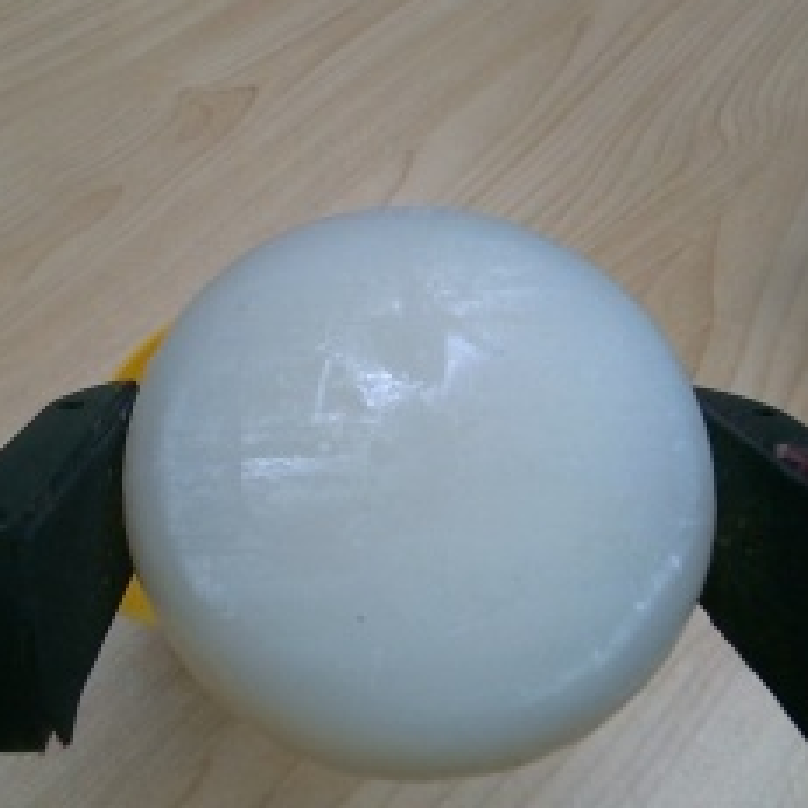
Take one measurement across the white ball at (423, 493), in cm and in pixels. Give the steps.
Actual span ≈ 6.2 cm
Edges: (127, 493), (711, 493)
Span in pixels = 711 - 127 = 584 px
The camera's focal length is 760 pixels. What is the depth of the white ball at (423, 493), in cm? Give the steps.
Depth = focal length * actual span / span in pixels = 760 * 6.2 / 584 = 8.1 cm
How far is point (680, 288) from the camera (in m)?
0.254
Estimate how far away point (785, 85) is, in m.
0.306
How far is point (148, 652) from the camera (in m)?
0.190
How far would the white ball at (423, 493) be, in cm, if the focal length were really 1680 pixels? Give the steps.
Depth = focal length * actual span / span in pixels = 1680 * 6.2 / 584 = 17.8 cm
